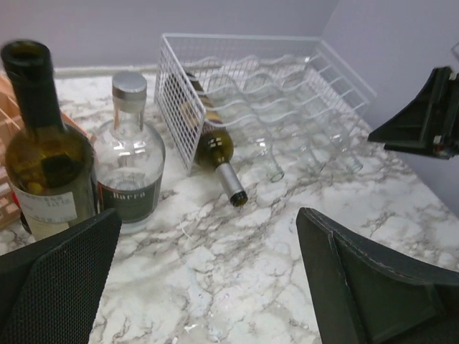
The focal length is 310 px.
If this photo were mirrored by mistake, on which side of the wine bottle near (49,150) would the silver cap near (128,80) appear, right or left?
left
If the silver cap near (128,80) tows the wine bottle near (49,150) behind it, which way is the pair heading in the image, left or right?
right
